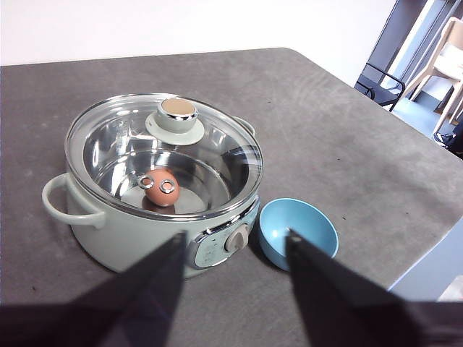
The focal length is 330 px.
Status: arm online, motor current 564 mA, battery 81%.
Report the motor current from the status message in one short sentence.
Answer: The motor current is 564 mA.
For this image, determine the depth of the brown egg at <161, 188>. [m] Roughly is fine.
Answer: Approximately 0.43 m.
need to line the fingers up with the brown egg at <161, 188>, which way, left or right?
Answer: Left.
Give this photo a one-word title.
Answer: Cookware
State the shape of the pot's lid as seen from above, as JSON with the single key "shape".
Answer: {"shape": "round"}
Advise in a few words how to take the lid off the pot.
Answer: Lift it by its top knob.
